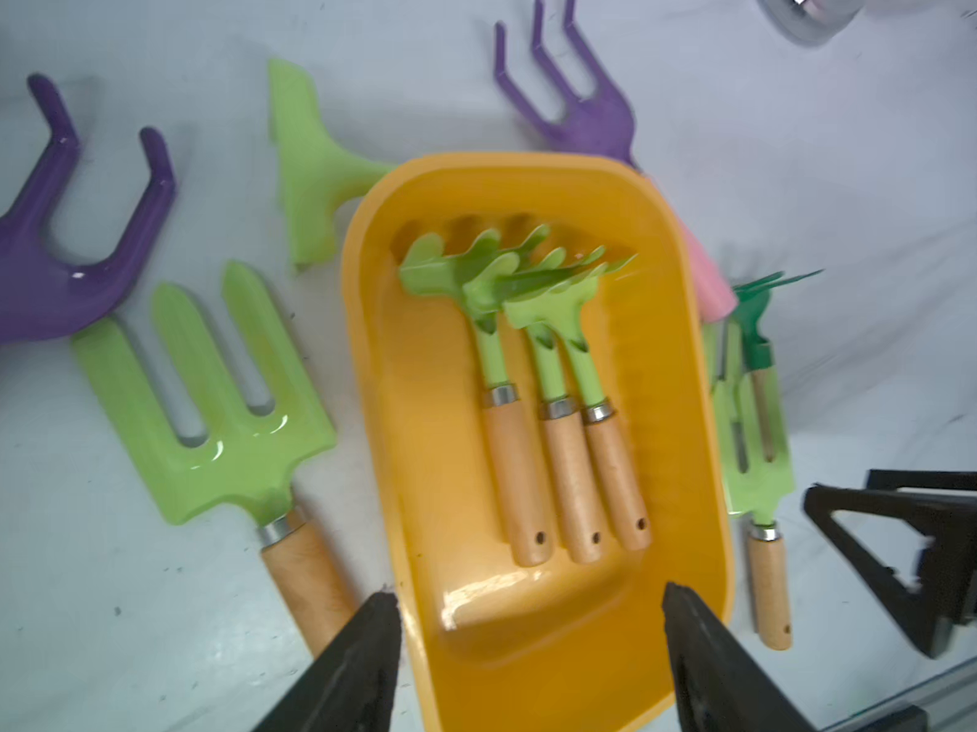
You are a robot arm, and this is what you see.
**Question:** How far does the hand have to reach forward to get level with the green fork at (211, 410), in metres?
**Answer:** roughly 0.090 metres

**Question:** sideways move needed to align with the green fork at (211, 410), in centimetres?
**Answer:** left by 13.2 centimetres

